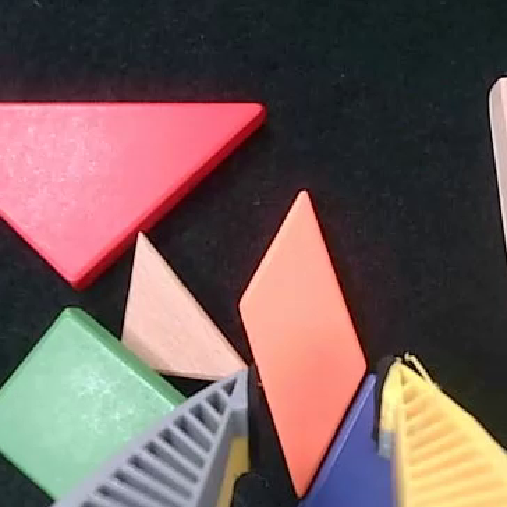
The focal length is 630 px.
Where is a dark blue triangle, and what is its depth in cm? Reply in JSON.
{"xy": [343, 488], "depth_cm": 14.4}
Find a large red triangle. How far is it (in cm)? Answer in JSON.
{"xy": [85, 169], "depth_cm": 15.9}
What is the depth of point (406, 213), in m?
0.17
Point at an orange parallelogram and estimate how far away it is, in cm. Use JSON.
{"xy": [304, 336], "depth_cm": 15.2}
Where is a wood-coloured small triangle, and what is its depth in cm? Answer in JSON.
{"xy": [170, 323], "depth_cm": 15.0}
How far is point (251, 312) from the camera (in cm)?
15.3
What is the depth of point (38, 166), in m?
0.16
